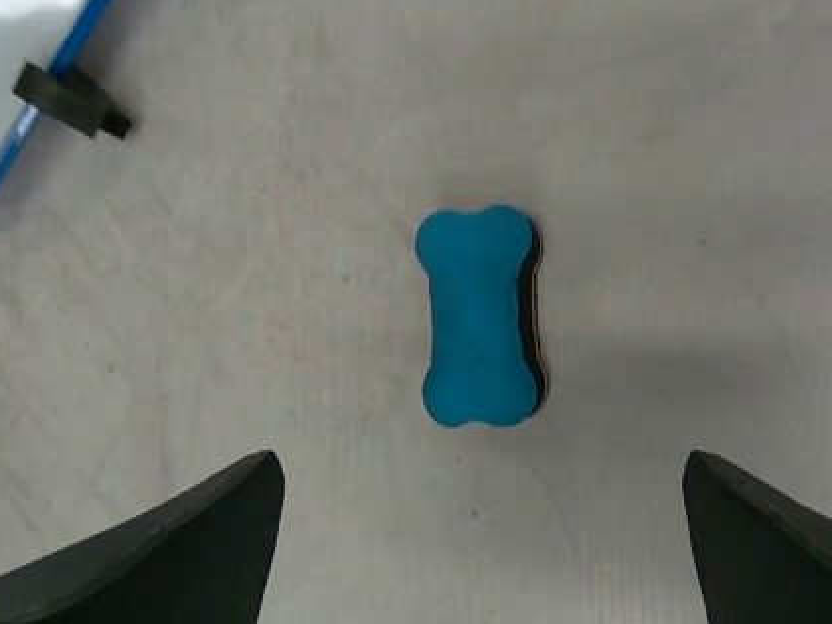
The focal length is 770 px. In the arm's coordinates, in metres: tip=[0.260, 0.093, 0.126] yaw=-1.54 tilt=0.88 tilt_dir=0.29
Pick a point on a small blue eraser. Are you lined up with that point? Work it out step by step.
Small blue eraser: pixel (487, 374)
Where the gripper would land if lowered straight down: (588, 419)
Error right in the picture ≈ -0.030 m
Error up in the picture ≈ 0.016 m
Picture right, in the arm's axes = (cos(yaw), sin(yaw)) = (cos(-1.54), sin(-1.54)) = (0.031, -1.000)
Picture up, in the arm's axes = (-sin(yaw), cos(yaw)) = (1.000, 0.031)
Move = error right × picture right + error up × picture up = -0.030 × (0.031, -1.000) + 0.016 × (1.000, 0.031) = (0.015, 0.030) m
Target = tip + move = (0.260, 0.093) + (0.015, 0.030) = (0.275, 0.123) m
Length of the move = √(0.015² + 0.030²) = 0.034 m
Lined up (within 0.02 m)? 0.034 ≥ 0.02, so no
